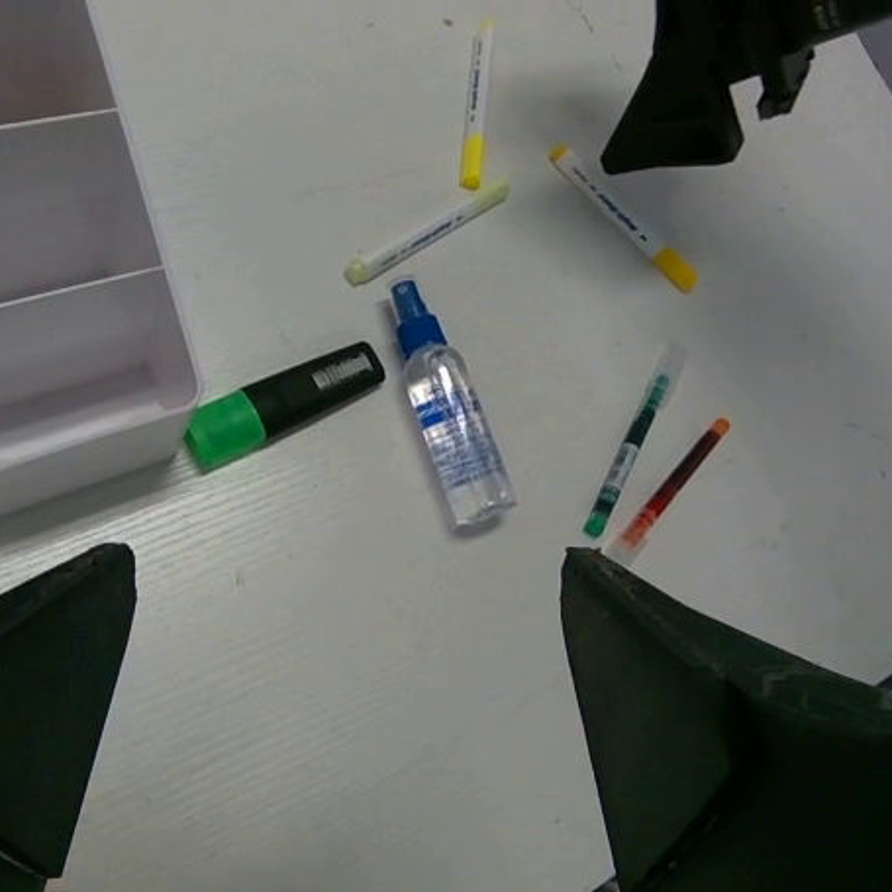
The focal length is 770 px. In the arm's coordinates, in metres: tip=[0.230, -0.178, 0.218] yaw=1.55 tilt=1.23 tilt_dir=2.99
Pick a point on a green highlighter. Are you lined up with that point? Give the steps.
Green highlighter: at (279, 404)
Where the gripper would land if lowered vertically: (195, 655)
Gap right in the picture ~ 0.028 m
Gap up in the picture ~ 0.115 m
Picture right, in the arm's axes = (cos(yaw), sin(yaw)) = (cos(1.55), sin(1.55)) = (0.021, 1.000)
Picture up, in the arm's axes = (-sin(yaw), cos(yaw)) = (-1.000, 0.021)
Move = gap right * picture right + gap up * picture up = 0.028 * (0.021, 1.000) + 0.115 * (-1.000, 0.021) = (-0.114, 0.030) m
New position = tip + move = (0.230, -0.178) + (-0.114, 0.030) = (0.116, -0.148) m
Length of the move = sqrt((-0.114)**2 + 0.030**2) = 0.118 m
Lined up (within 0.02 m)? 0.118 >= 0.02, so no
